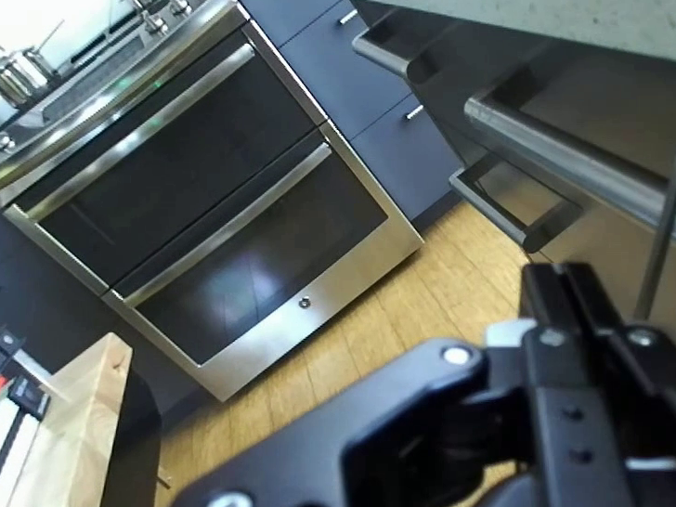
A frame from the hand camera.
The oven at pixel (215, 214) is roughly 71 centimetres across.
Along the camera's viewing axis, the oven at pixel (215, 214) is 171 centimetres out.
